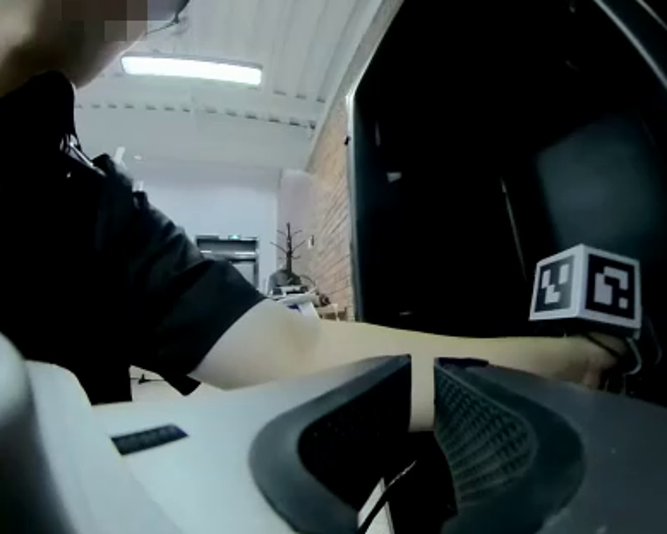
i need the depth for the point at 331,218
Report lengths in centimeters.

189.1 centimeters

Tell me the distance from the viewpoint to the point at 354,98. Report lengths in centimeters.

37.0 centimeters

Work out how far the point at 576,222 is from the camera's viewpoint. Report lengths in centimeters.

28.0 centimeters

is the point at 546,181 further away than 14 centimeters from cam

yes

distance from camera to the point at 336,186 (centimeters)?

176.4 centimeters

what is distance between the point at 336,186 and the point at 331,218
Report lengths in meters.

0.244 meters

